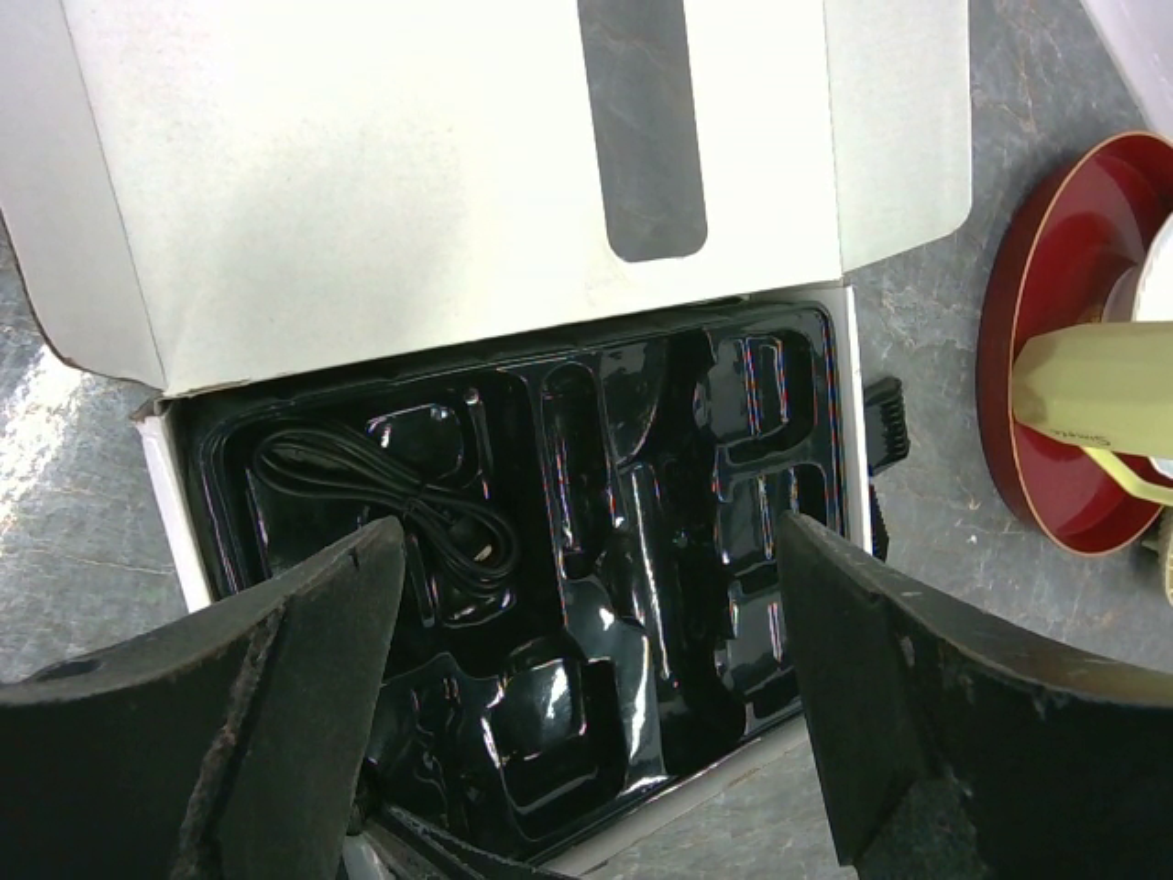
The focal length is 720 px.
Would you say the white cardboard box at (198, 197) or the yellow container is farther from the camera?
The yellow container.
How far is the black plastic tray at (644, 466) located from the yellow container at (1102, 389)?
30.8 cm.
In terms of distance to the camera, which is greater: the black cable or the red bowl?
The red bowl.
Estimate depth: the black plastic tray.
29.4 cm.
